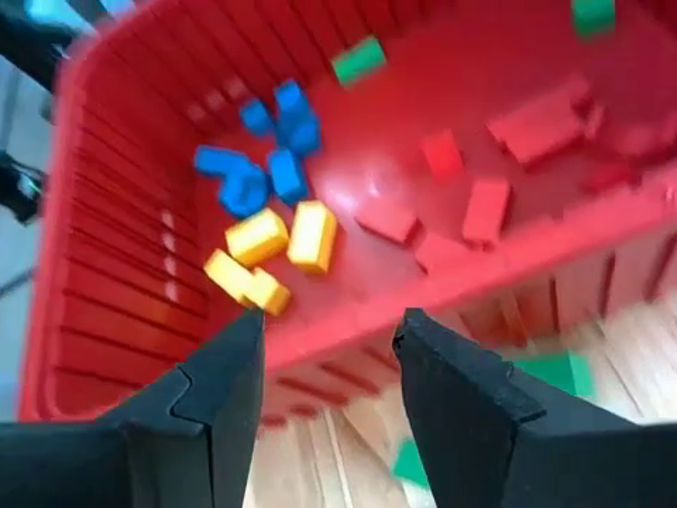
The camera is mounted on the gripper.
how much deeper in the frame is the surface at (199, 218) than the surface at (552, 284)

about 0.29 m

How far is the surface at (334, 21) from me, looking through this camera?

about 0.52 m

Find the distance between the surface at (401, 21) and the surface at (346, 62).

about 0.08 m

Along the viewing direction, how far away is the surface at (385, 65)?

about 0.56 m

